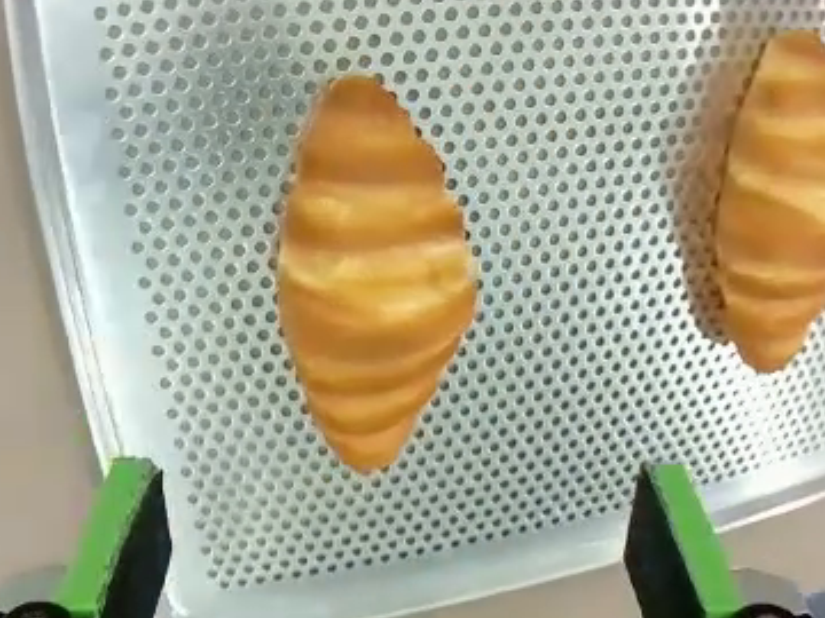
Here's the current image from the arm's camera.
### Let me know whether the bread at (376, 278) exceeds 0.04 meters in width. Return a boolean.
true

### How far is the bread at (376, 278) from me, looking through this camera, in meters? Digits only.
0.264

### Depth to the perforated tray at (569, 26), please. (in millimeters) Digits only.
298

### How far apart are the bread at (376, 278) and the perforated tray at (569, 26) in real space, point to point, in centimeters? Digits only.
12.0

